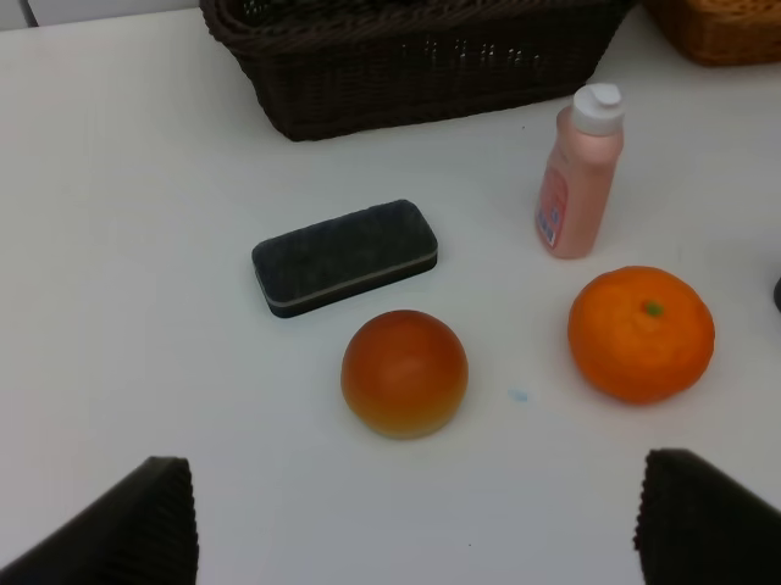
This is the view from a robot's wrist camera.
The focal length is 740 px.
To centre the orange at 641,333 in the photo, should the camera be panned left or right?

right

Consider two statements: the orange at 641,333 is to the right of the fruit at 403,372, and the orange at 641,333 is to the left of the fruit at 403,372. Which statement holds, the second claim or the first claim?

the first claim

